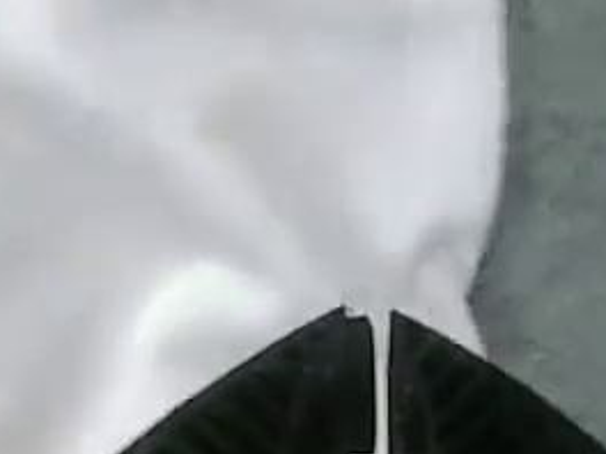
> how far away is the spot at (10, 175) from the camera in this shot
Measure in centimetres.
27.9 centimetres.
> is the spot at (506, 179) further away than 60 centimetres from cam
No.
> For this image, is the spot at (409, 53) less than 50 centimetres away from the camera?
Yes.
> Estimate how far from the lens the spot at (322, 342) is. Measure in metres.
0.130 metres.
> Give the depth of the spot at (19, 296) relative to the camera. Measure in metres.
0.280 metres.
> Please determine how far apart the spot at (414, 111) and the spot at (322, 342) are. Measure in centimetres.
15.4 centimetres.
